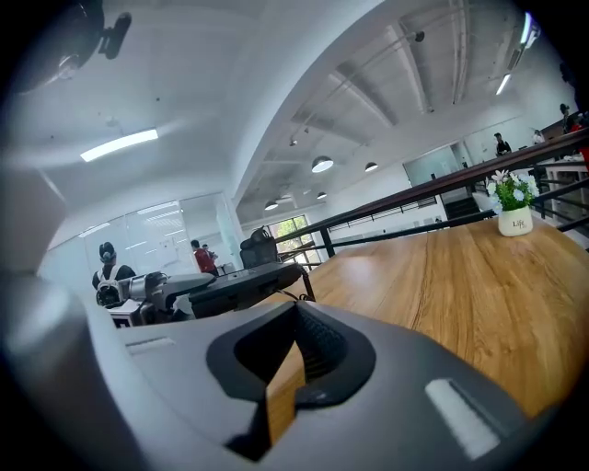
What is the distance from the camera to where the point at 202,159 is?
7.656 ft

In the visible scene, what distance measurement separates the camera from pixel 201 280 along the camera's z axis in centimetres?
18.8

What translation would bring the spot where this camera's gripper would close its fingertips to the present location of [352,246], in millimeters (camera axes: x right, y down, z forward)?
(351, 22, 726)

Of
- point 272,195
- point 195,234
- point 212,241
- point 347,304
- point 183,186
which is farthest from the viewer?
point 272,195

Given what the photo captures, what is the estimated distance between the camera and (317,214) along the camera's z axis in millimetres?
5939

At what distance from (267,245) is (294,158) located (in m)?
3.63

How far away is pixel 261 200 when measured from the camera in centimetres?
504.5

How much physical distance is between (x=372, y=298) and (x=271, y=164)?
420.1 cm

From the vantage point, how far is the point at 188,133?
1.78 meters

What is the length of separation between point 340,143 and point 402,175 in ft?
7.74

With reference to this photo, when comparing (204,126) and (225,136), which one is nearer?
(204,126)

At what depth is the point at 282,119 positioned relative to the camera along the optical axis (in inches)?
46.25

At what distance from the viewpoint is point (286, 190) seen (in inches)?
210.04

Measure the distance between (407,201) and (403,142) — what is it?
4929mm

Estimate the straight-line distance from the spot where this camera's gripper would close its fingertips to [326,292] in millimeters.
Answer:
382

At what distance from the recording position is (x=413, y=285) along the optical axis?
0.28 m

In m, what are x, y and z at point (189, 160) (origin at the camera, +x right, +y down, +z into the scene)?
(-2.140, -1.454, 2.171)

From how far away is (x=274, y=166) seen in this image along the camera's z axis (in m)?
3.94

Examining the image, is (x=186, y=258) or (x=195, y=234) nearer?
(x=186, y=258)

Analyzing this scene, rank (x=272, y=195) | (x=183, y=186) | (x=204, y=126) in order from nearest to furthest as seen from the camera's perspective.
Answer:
(x=204, y=126)
(x=183, y=186)
(x=272, y=195)

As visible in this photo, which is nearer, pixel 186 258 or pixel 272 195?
pixel 186 258

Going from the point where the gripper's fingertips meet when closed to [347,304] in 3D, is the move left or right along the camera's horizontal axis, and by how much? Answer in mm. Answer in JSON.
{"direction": "right", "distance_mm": 138}

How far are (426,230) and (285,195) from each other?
5.14 metres

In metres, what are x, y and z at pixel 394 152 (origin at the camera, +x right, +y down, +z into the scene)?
(3.287, -2.777, 3.789)

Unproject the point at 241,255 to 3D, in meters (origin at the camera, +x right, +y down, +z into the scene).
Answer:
(-0.966, 0.370, 2.311)

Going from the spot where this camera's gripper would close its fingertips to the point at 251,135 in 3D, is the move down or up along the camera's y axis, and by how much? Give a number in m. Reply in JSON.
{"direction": "up", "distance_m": 1.315}

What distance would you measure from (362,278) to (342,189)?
18.963 feet
